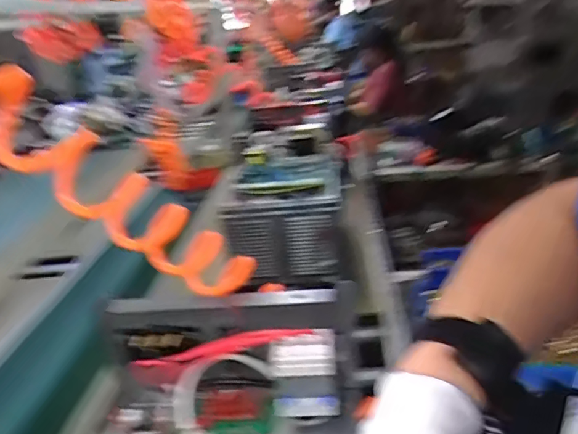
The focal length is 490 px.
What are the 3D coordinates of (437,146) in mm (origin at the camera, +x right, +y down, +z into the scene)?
(648, -309, 2149)

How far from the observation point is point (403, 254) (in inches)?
85.20

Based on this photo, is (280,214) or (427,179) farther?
(427,179)

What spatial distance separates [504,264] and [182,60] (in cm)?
177.3

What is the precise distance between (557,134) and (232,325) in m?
2.10

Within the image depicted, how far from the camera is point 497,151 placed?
198.3cm

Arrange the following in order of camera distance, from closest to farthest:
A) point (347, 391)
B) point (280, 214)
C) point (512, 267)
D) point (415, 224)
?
point (512, 267)
point (347, 391)
point (280, 214)
point (415, 224)

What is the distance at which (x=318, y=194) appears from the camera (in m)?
1.19

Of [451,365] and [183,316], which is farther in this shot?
[183,316]

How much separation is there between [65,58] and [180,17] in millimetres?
599

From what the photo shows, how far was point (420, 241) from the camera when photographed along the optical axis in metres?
2.22

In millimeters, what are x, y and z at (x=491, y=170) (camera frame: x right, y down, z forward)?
(810, -186, 1966)

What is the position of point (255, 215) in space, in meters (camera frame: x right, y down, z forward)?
(-0.081, -0.004, 1.178)

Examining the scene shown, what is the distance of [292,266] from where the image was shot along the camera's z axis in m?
1.22

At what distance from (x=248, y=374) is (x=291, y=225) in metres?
0.65

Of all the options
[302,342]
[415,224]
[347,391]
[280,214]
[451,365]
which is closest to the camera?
[451,365]

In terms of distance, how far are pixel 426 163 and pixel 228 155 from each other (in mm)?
1116

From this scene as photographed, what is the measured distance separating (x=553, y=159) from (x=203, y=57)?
139.0cm

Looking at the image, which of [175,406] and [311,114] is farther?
[311,114]

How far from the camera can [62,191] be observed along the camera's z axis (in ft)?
1.35

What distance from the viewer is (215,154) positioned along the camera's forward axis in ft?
9.02

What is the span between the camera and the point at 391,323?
1258 mm

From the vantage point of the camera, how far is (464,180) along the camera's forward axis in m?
2.08
